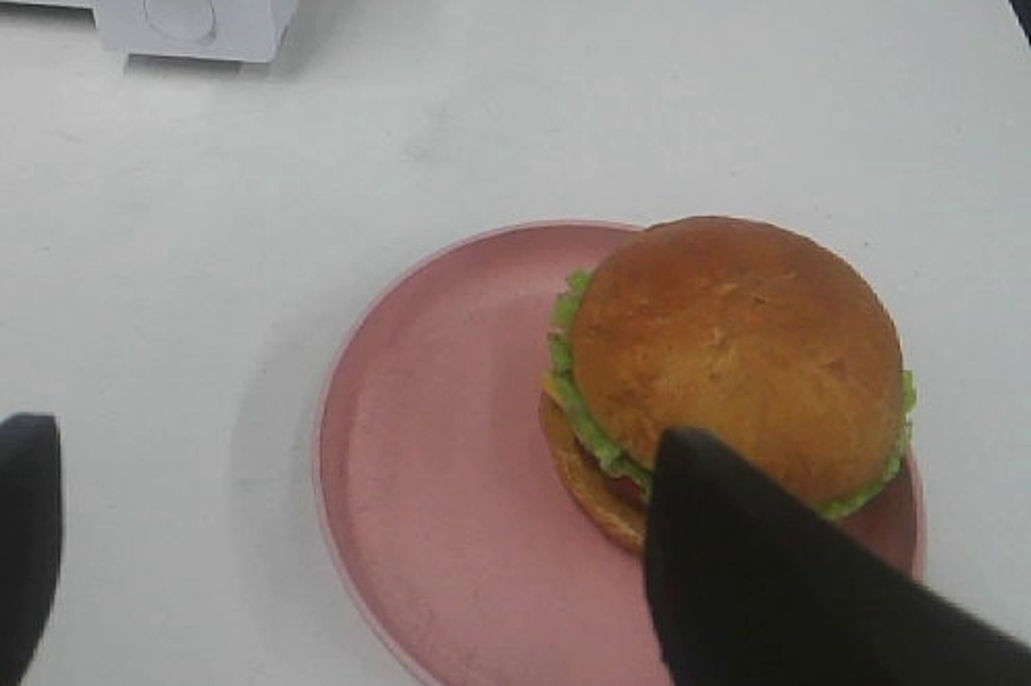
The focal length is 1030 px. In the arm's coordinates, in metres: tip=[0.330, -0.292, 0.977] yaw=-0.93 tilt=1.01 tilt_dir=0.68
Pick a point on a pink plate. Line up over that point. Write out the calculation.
Pink plate: at (427, 472)
Going straight down, the gripper lands: below the picture
Offset right in the picture ~ 0.014 m
Offset up in the picture ~ 0.112 m
Picture right, in the arm's axes = (cos(yaw), sin(yaw)) = (cos(-0.93), sin(-0.93)) = (0.598, -0.802)
Picture up, in the arm's axes = (-sin(yaw), cos(yaw)) = (0.802, 0.598)
Move = offset right * picture right + offset up * picture up = 0.014 * (0.598, -0.802) + 0.112 * (0.802, 0.598) = (0.098, 0.056) m
Target = tip + move = (0.330, -0.292) + (0.098, 0.056) = (0.428, -0.236) m
Distance to move = sqrt(0.098**2 + 0.056**2) = 0.113 m
Lined up already (within 0.02 m)? 0.113 >= 0.02, so no
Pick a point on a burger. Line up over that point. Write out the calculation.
Burger: at (730, 358)
Going straight down, the gripper lands: below the picture
Offset right in the picture ~ 0.102 m
Offset up in the picture ~ 0.105 m
Picture right, in the arm's axes = (cos(yaw), sin(yaw)) = (cos(-0.93), sin(-0.93)) = (0.598, -0.802)
Picture up, in the arm's axes = (-sin(yaw), cos(yaw)) = (0.802, 0.598)
Move = offset right * picture right + offset up * picture up = 0.102 * (0.598, -0.802) + 0.105 * (0.802, 0.598) = (0.145, -0.019) m
Target = tip + move = (0.330, -0.292) + (0.145, -0.019) = (0.475, -0.311) m
Distance to move = sqrt(0.145**2 + (-0.019)**2) = 0.146 m
Lined up already (within 0.02 m)? 0.146 >= 0.02, so no
